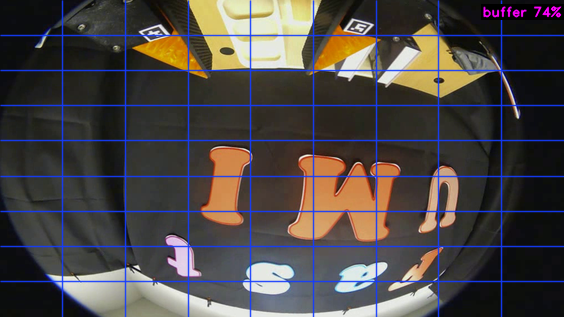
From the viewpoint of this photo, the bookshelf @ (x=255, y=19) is 21 centimeters away.
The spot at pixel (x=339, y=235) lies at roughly 54 centimeters from the camera.
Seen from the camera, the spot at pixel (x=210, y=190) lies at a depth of 58 centimeters.
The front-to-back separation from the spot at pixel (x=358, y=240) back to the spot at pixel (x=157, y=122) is 9 centimeters.
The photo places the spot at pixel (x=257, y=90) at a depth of 63 centimeters.
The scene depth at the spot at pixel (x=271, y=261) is 55 centimeters.
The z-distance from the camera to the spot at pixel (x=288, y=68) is 64 centimeters.
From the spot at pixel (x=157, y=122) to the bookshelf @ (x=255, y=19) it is 65 centimeters.
